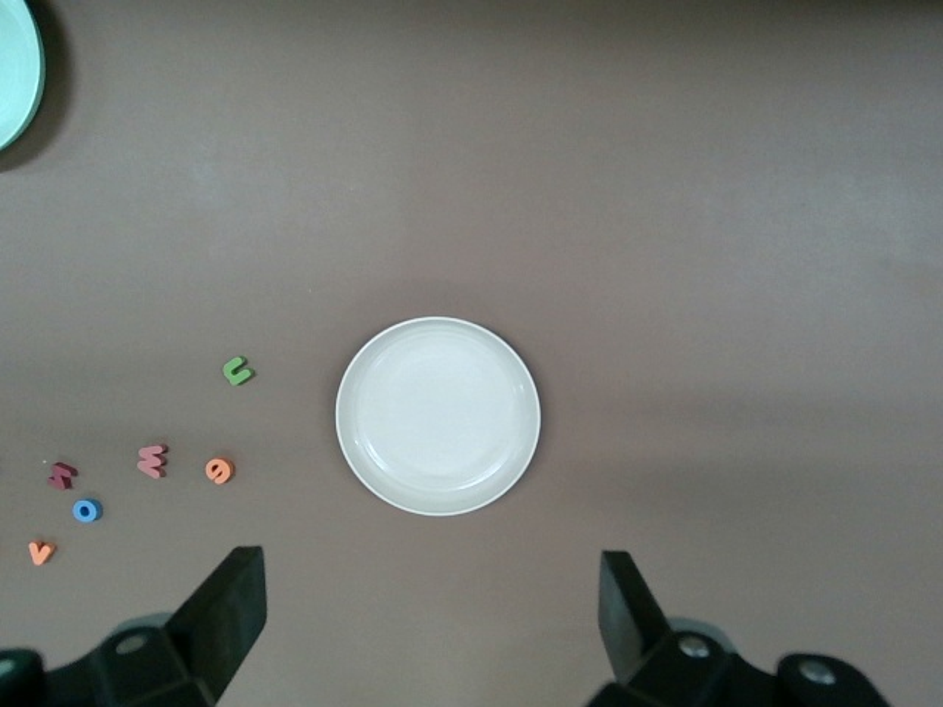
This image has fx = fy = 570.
What forward distance along the approach axis separates the fingertips from the beige plate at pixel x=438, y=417 in cm? Format: JSON
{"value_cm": 40.5}
does the gripper's pointing line pass within 3 cm of the beige plate
Format: JSON
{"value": false}
